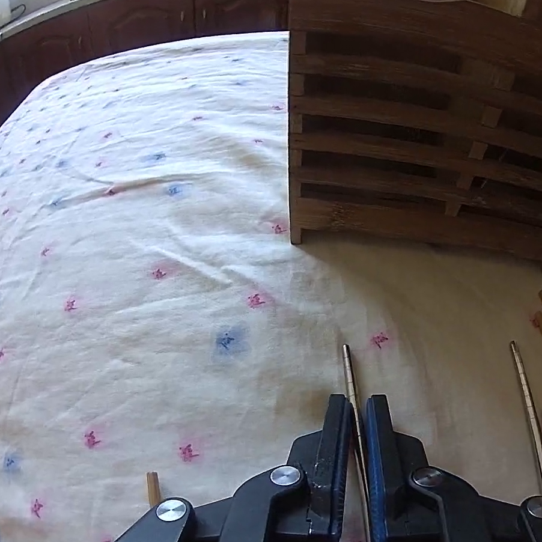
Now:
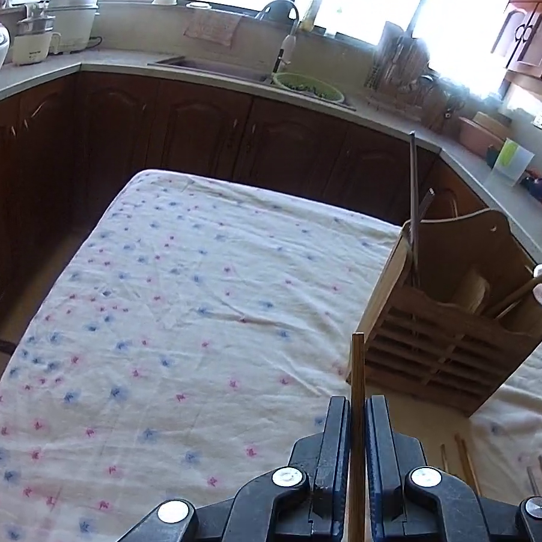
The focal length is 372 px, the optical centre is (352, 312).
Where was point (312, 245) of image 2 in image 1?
[245, 70]
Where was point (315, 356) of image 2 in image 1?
[228, 211]
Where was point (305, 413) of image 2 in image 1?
[196, 330]
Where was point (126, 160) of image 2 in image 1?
hidden
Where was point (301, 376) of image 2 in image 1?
[195, 254]
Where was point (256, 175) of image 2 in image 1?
hidden
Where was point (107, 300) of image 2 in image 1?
out of view
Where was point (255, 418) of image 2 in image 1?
[100, 363]
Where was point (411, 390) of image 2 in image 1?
[430, 234]
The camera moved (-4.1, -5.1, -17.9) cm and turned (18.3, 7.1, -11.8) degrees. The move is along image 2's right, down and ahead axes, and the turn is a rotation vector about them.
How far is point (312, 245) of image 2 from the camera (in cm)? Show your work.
Match in image 1: (245, 70)
Lens distortion: too large to triangulate
Depth by eye ~ 49.7 cm
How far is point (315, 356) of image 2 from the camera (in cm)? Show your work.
Match in image 1: (228, 211)
Lens distortion: too large to triangulate
Depth by eye ~ 35.1 cm
